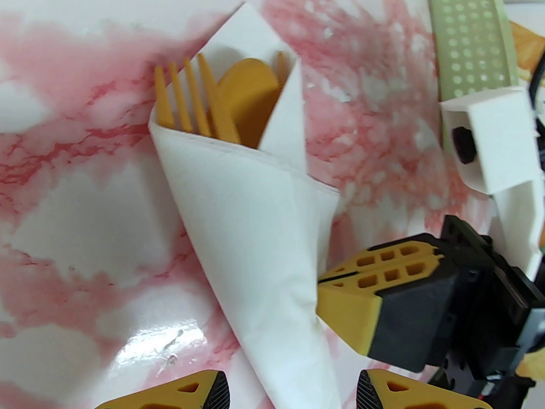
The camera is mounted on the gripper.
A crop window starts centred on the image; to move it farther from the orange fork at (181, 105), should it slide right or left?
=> right
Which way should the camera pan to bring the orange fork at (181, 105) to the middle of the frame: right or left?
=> left
